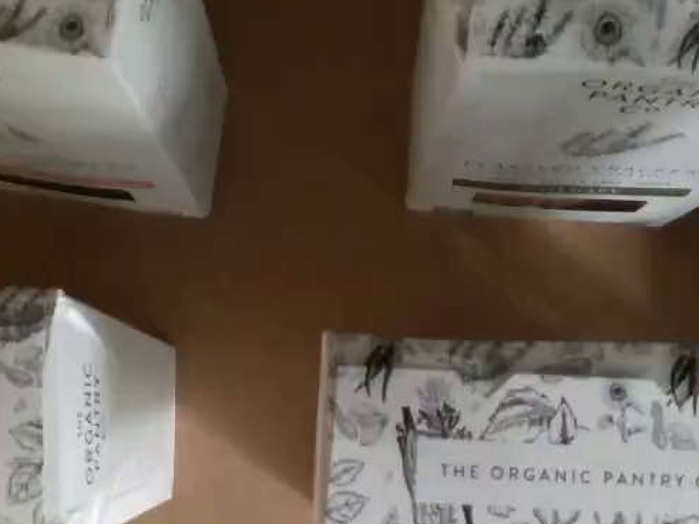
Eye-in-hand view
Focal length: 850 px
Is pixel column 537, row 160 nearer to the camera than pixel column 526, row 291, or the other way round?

Pixel column 537, row 160

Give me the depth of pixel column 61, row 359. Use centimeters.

~20.4 centimeters

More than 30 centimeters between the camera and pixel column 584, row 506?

Nope

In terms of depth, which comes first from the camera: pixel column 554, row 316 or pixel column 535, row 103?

Pixel column 535, row 103

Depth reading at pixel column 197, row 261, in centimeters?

~39.0 centimeters

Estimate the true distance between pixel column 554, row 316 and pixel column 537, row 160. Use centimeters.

~10.6 centimeters

